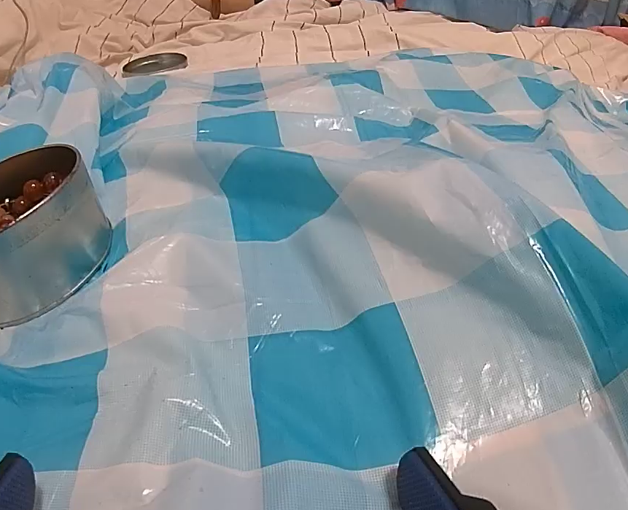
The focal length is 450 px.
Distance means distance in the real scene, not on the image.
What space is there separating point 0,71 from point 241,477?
0.796 meters

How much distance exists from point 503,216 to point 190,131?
221mm

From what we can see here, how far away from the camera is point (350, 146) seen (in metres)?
0.279

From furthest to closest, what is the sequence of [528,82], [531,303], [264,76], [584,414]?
[264,76] > [528,82] > [531,303] > [584,414]

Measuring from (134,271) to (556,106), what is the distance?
1.213ft

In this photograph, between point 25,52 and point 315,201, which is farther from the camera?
point 25,52

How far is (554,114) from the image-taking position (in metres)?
0.315

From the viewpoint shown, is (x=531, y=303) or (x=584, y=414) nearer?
(x=584, y=414)

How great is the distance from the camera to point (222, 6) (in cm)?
86.8

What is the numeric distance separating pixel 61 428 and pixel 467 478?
4.84 inches

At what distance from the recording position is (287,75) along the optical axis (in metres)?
0.495

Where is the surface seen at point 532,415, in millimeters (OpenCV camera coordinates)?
(67, 43, 116)

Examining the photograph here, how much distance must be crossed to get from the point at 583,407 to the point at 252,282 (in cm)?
12.7

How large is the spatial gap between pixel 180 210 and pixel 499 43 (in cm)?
71.4

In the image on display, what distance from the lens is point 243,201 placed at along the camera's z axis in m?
0.220

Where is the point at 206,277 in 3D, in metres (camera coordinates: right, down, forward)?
(-0.041, 0.009, 0.171)

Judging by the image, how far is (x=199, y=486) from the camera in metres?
0.102

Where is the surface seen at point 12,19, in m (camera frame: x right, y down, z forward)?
(-0.527, -0.488, 0.629)

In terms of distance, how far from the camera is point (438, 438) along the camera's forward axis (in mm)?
117

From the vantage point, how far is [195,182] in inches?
9.51

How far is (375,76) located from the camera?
0.401 m

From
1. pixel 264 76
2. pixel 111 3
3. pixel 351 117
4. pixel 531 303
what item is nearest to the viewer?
pixel 531 303

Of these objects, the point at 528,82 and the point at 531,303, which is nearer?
the point at 531,303
